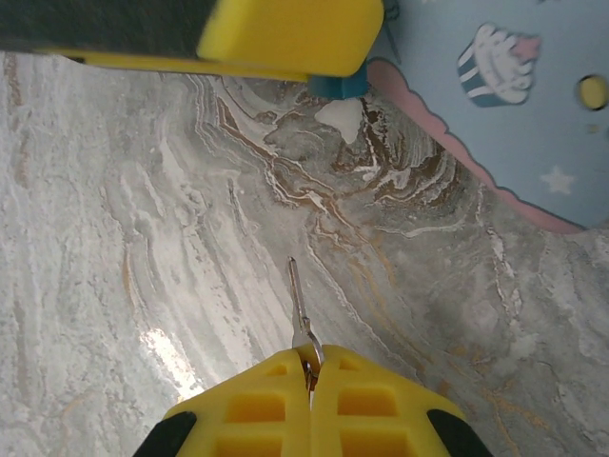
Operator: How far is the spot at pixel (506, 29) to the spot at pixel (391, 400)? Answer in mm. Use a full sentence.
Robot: A straight line from the spot at pixel (506, 29) to the spot at pixel (391, 400) would be 73 mm long.
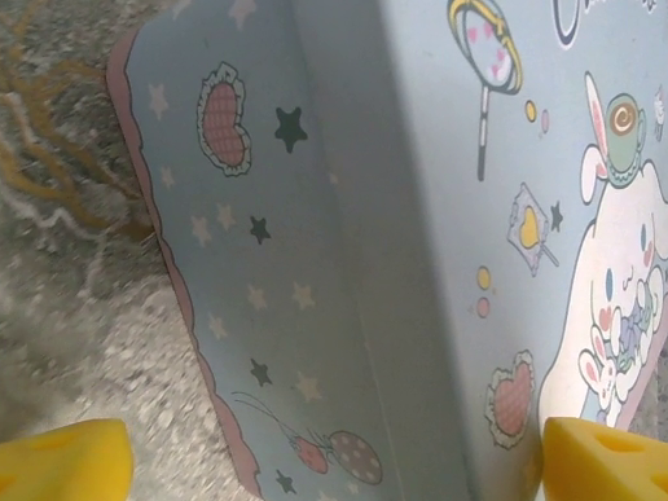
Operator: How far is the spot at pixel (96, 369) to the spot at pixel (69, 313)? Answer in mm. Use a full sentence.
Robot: A straight line from the spot at pixel (96, 369) to the spot at pixel (69, 313) would be 13 mm long.
